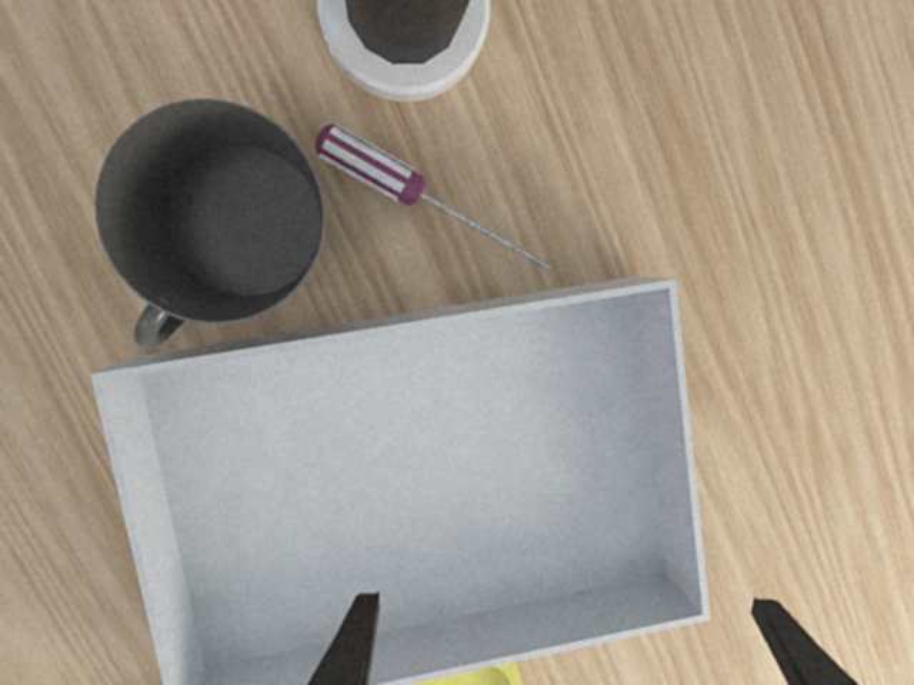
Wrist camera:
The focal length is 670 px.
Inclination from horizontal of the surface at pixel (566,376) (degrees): 0
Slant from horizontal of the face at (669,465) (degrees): 90
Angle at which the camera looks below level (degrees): 80
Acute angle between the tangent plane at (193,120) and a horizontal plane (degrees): 85
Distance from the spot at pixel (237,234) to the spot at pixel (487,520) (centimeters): 22
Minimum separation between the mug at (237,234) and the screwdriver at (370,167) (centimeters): 1
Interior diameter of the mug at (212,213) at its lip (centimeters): 9
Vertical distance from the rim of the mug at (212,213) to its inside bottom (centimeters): 8
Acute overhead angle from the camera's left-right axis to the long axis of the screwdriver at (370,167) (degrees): 29
